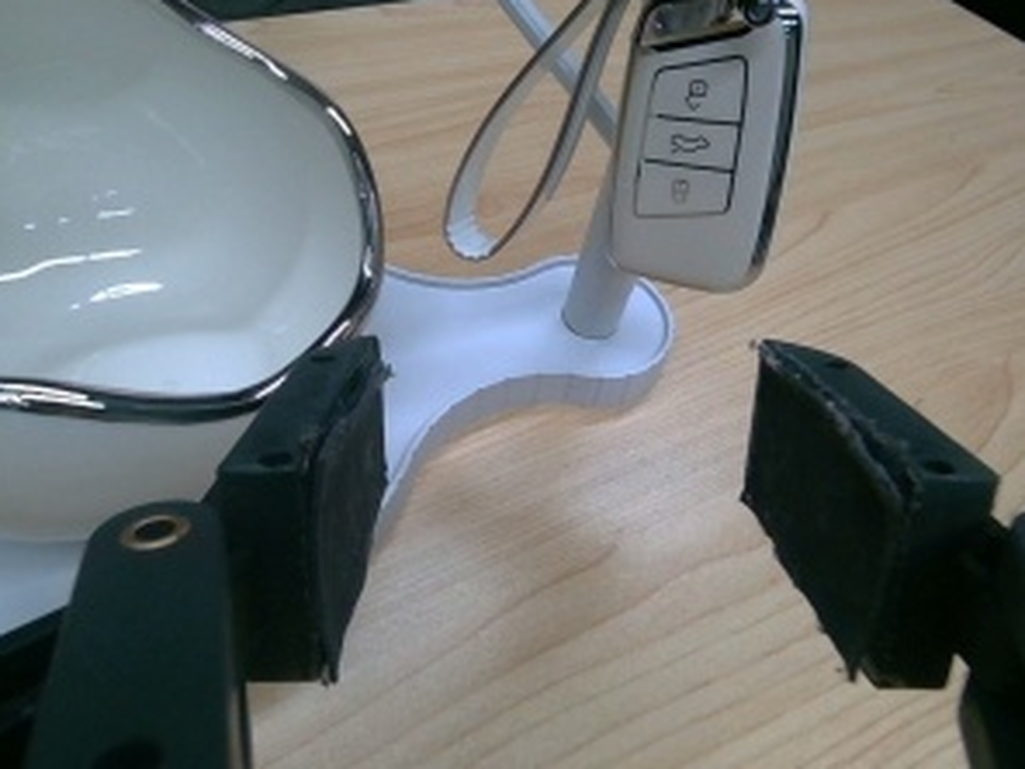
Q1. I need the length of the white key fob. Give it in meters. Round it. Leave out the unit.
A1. 0.06

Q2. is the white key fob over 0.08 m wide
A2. No

